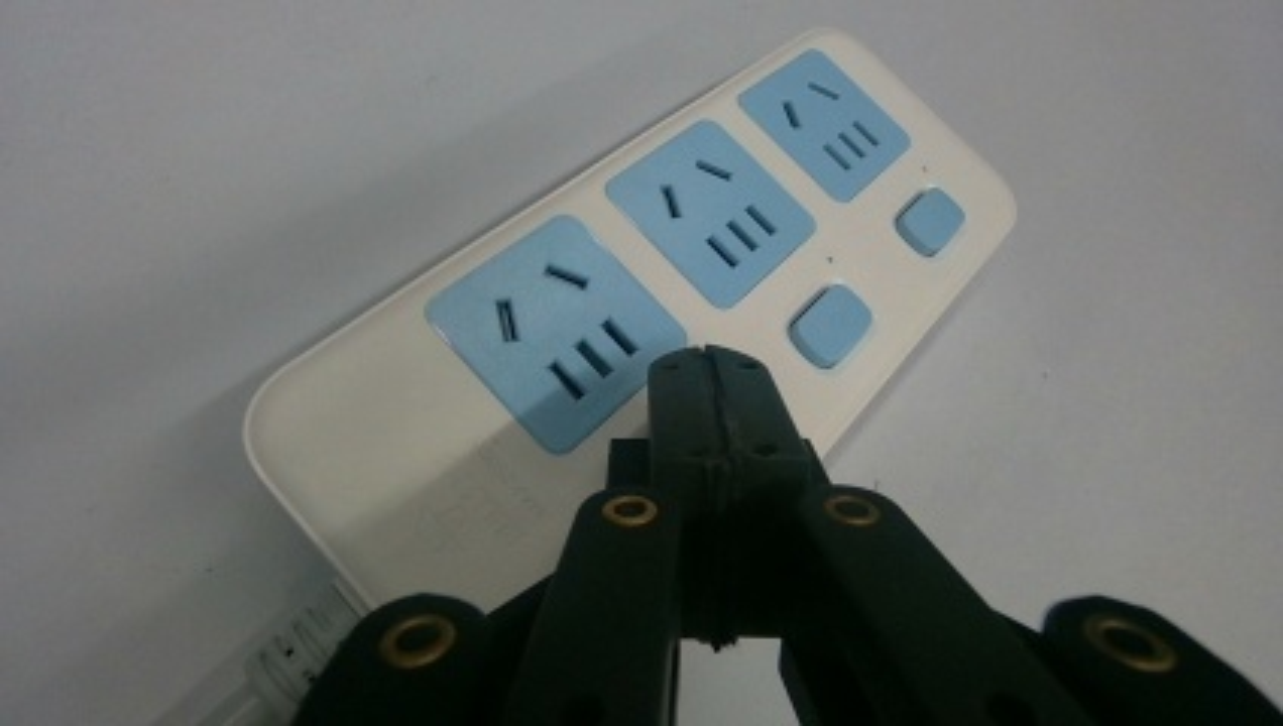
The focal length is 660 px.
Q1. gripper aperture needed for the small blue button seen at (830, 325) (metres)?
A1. 0.011 m.

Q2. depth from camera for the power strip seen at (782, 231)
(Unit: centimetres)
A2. 13.5 cm.

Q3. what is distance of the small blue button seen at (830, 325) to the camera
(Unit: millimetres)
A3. 128 mm.

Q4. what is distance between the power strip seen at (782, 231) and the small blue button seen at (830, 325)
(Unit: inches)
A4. 0.9 in.

